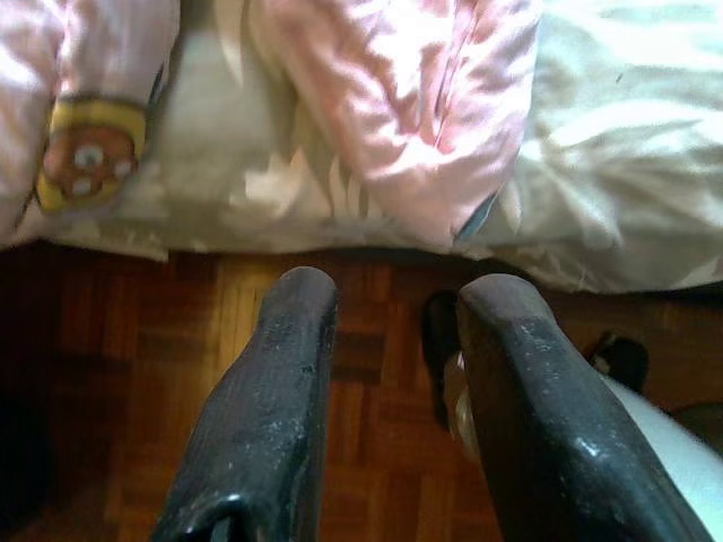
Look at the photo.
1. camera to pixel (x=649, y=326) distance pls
I'd say 26.4 in.
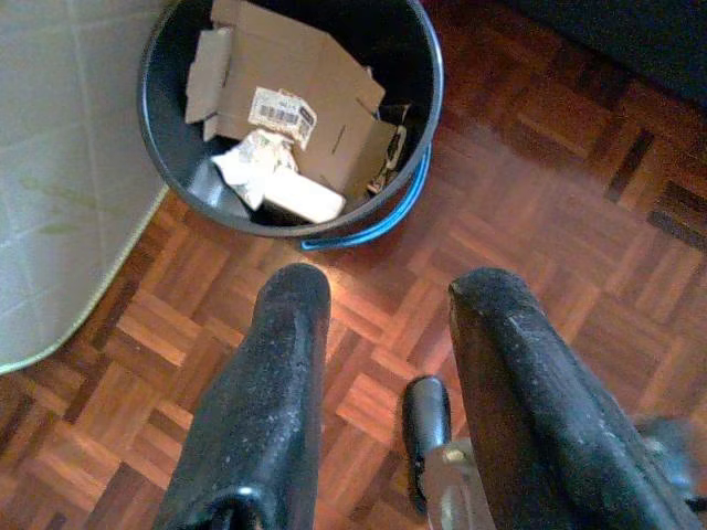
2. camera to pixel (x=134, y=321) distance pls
I'd say 27.9 in.
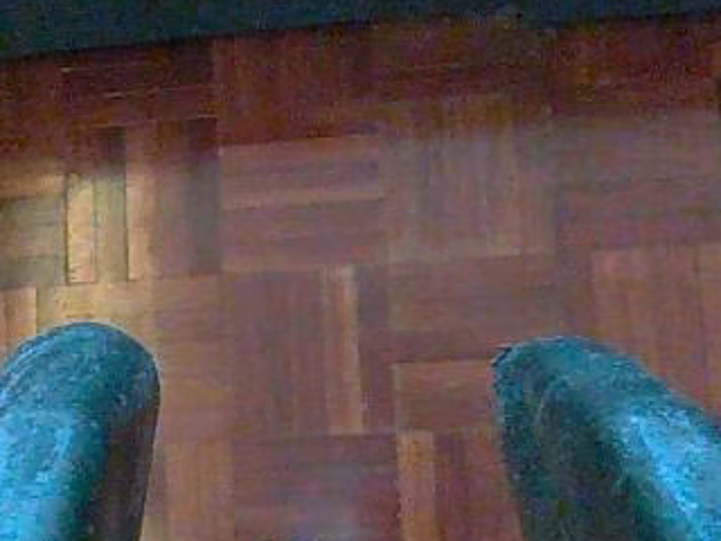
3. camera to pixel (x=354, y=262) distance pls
I'd say 28.4 in.
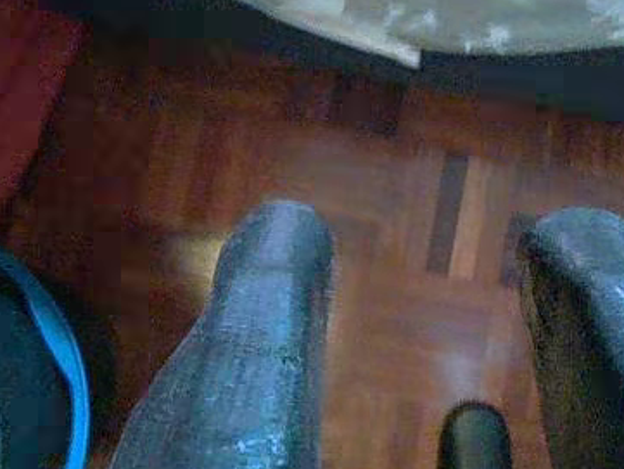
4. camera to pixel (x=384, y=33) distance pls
I'd say 19.1 in.
